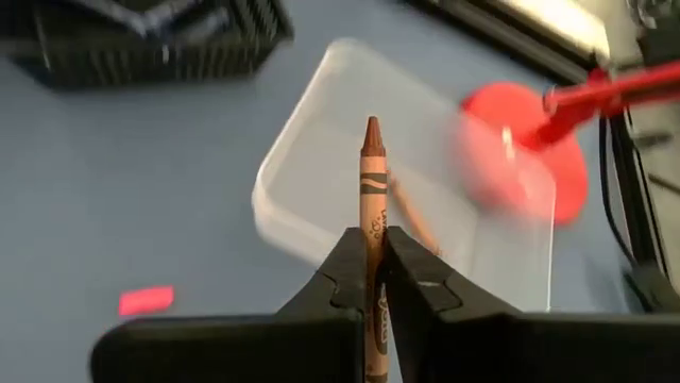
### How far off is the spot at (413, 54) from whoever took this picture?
13.6 inches

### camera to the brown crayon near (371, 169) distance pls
4.1 inches

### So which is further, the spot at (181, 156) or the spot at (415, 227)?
the spot at (415, 227)

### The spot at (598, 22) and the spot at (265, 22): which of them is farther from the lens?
the spot at (598, 22)

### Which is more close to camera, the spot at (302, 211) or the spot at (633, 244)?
the spot at (302, 211)

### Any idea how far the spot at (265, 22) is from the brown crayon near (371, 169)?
7.2 inches

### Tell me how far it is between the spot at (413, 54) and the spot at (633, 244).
12.1 inches

